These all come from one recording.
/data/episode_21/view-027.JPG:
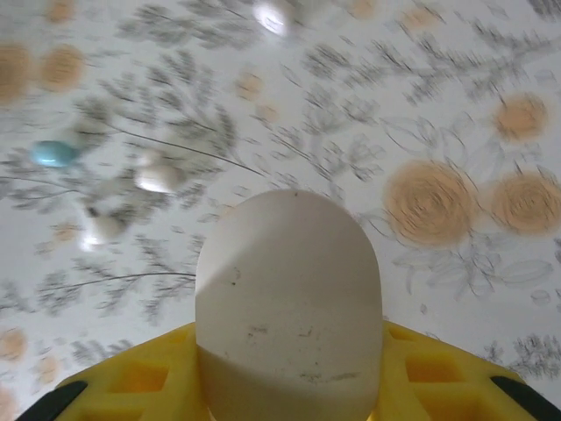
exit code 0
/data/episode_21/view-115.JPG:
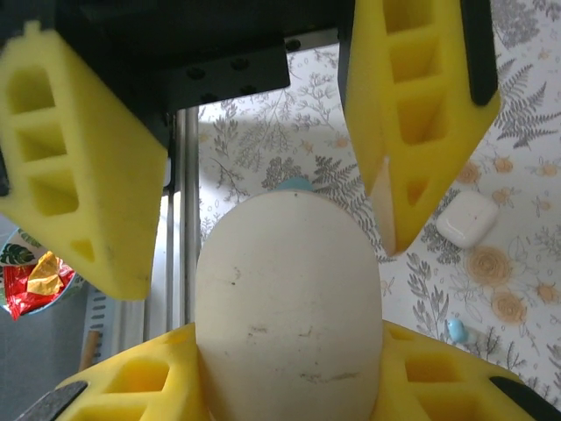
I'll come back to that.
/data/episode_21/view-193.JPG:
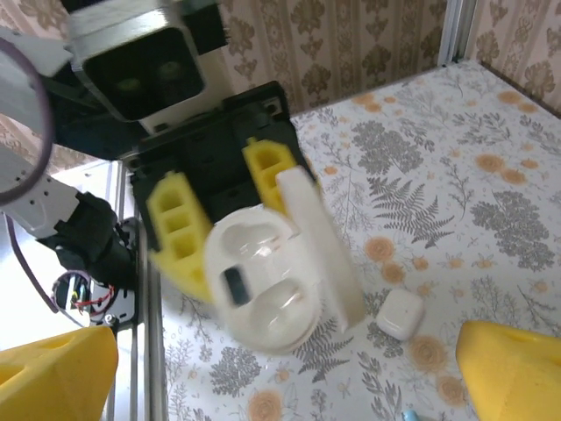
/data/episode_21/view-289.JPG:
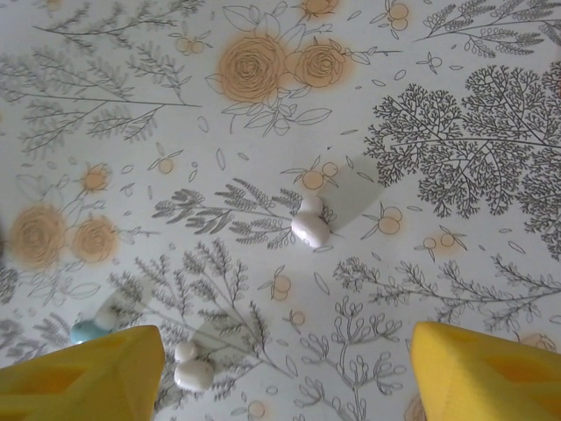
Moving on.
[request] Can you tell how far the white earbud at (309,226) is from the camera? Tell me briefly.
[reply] I'd estimate 17.9 centimeters.
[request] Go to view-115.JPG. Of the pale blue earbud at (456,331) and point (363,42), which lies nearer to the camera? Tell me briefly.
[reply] That would be point (363,42).
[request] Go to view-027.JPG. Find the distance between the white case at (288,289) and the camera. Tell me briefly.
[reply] Depth: 6.8 centimeters.
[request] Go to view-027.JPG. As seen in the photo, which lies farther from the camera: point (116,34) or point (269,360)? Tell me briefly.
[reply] Point (116,34).
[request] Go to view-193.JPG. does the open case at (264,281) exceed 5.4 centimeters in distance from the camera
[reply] Yes
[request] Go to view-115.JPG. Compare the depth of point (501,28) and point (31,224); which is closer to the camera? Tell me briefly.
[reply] Should be point (31,224).
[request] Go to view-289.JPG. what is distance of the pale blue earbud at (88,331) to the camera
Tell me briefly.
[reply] Estimated at 19.2 centimeters.
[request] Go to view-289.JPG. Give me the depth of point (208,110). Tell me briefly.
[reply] It's roughly 20.7 centimeters from the lens.
